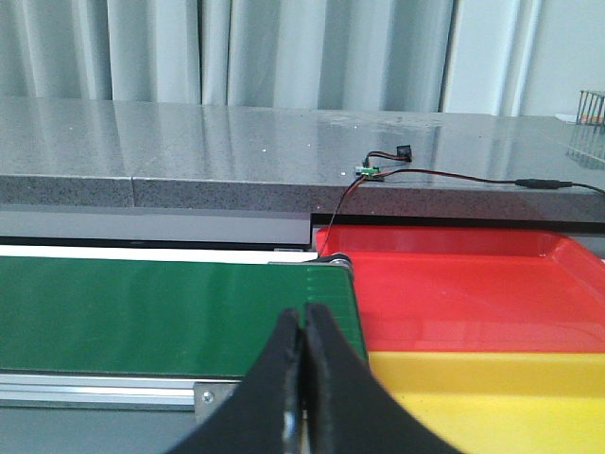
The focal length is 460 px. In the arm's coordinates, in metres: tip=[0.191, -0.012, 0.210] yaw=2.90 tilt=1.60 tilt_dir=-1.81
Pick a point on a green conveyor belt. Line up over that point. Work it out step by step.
Green conveyor belt: pixel (77, 314)
Where the gripper would land: below the picture
Error right in the picture ≈ -0.168 m
Error up in the picture ≈ 0.203 m
Picture right, in the arm's axes = (cos(yaw), sin(yaw)) = (cos(2.90), sin(2.90)) = (-0.971, 0.239)
Picture up, in the arm's axes = (-sin(yaw), cos(yaw)) = (-0.239, -0.971)
Move = error right × picture right + error up × picture up = -0.168 × (-0.971, 0.239) + 0.203 × (-0.239, -0.971) = (0.115, -0.237) m
Target = tip + move = (0.191, -0.012) + (0.115, -0.237) = (0.306, -0.249) m
Distance to move = √(0.115² + (-0.237)²) = 0.263 m
Already lined up (within 0.02 m)? 0.263 ≥ 0.02, so no
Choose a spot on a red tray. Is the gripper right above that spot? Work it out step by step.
Red tray: pixel (438, 288)
Where the gripper would land: below the picture
Error right in the picture ≈ 0.151 m
Error up in the picture ≈ 0.372 m
Picture right, in the arm's axes = (cos(yaw), sin(yaw)) = (cos(2.90), sin(2.90)) = (-0.971, 0.239)
Picture up, in the arm's axes = (-sin(yaw), cos(yaw)) = (-0.239, -0.971)
Move = error right × picture right + error up × picture up = 0.151 × (-0.971, 0.239) + 0.372 × (-0.239, -0.971) = (-0.236, -0.325) m
Target = tip + move = (0.191, -0.012) + (-0.236, -0.325) = (-0.045, -0.337) m
Distance to move = √((-0.236)² + (-0.325)²) = 0.402 m
Lined up (within 0.02 m)? 0.402 ≥ 0.02, so no
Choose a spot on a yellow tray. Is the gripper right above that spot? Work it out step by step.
Yellow tray: pixel (490, 402)
Where the gripper would land: below the picture
Error right in the picture ≈ 0.144 m
Error up in the picture ≈ 0.199 m
Picture right, in the arm's axes = (cos(yaw), sin(yaw)) = (cos(2.90), sin(2.90)) = (-0.971, 0.239)
Picture up, in the arm's axes = (-sin(yaw), cos(yaw)) = (-0.239, -0.971)
Move = error right × picture right + error up × picture up = 0.144 × (-0.971, 0.239) + 0.199 × (-0.239, -0.971) = (-0.187, -0.159) m
Target = tip + move = (0.191, -0.012) + (-0.187, -0.159) = (0.004, -0.171) m
Distance to move = √((-0.187)² + (-0.159)²) = 0.245 m
Lined up (within 0.02 m)? 0.245 ≥ 0.02, so no
